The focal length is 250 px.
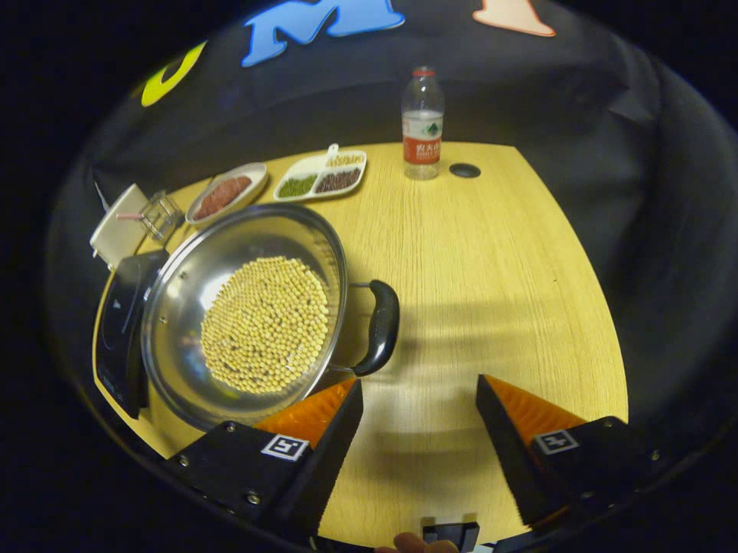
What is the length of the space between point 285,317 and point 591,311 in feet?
1.15

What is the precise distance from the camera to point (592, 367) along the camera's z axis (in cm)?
15.7

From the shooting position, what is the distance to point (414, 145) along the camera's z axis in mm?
321

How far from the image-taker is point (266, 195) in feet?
1.45

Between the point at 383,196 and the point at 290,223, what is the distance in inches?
6.37

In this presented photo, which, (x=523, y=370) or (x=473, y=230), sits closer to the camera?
(x=523, y=370)

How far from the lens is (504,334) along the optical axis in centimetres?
20.7

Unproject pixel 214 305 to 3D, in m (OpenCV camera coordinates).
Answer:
(-0.215, 0.042, 0.290)

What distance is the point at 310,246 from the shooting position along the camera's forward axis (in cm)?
27.1

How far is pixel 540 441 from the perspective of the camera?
53mm

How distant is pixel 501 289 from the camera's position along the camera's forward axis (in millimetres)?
236

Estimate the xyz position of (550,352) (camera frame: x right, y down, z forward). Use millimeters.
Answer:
(173, 86, 183)

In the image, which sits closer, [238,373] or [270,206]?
[238,373]

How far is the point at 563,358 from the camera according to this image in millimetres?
175

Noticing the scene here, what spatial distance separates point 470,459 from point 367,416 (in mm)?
104

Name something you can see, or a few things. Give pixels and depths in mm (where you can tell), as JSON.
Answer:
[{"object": "steel pot", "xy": [173, 322]}, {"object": "water bottle", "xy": [423, 123]}, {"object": "wooden table", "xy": [473, 261], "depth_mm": 265}, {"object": "black induction cooktop", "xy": [121, 330]}]

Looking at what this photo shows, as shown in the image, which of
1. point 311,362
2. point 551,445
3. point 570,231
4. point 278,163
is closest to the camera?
point 551,445

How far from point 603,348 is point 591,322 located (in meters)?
0.04
